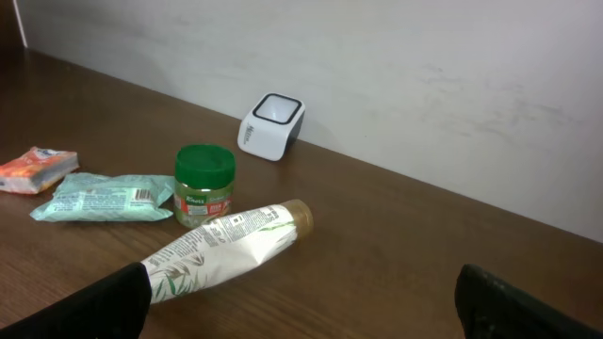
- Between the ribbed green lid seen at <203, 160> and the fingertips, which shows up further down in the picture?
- The fingertips
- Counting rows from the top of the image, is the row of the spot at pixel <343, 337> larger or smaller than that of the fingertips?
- Larger
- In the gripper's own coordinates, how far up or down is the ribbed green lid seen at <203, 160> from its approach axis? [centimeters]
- Down 6.1 centimeters
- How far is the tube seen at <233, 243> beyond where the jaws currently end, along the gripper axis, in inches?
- 6.7 inches
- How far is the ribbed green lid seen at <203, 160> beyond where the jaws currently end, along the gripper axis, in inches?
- 9.3 inches
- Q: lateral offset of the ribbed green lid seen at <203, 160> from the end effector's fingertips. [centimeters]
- Left 10.6 centimeters
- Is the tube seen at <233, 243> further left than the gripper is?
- Yes
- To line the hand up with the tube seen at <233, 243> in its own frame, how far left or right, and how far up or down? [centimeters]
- Left 6.6 centimeters and down 12.1 centimeters
